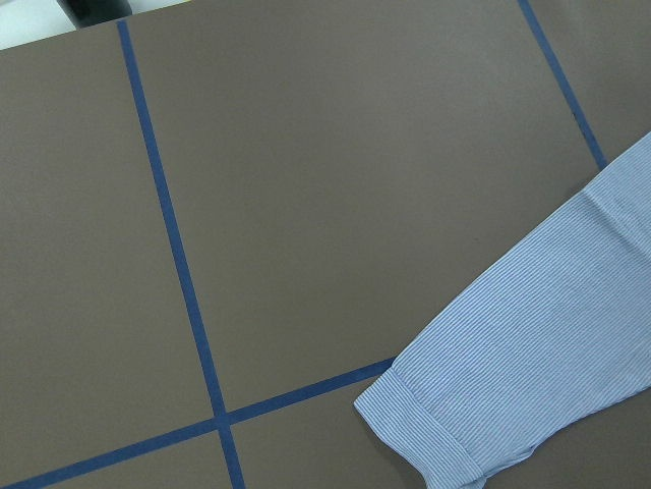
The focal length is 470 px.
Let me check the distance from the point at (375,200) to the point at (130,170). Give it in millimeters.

226 mm

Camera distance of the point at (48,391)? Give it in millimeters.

386 mm

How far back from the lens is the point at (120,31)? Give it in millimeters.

468 mm

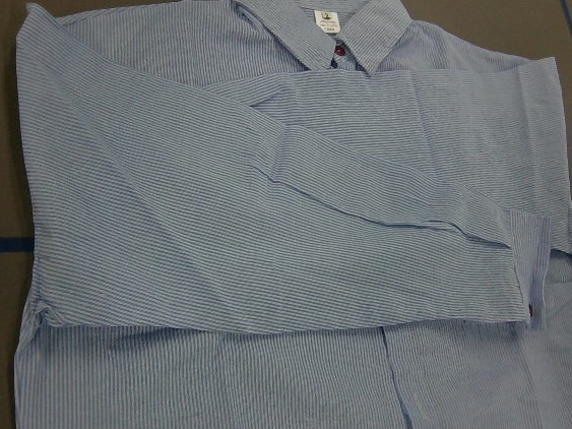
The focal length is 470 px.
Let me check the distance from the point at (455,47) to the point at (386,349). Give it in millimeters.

342 mm

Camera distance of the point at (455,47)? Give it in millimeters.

526 mm

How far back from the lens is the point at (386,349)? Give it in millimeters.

382 mm

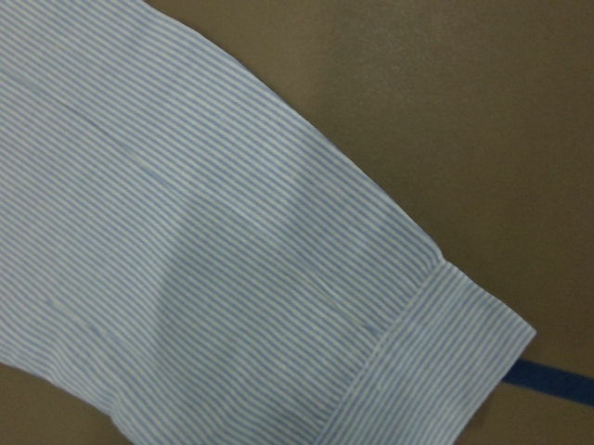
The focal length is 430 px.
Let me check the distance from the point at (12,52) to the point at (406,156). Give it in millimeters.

159 mm

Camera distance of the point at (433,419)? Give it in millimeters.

155 mm

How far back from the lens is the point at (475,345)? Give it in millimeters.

154 mm

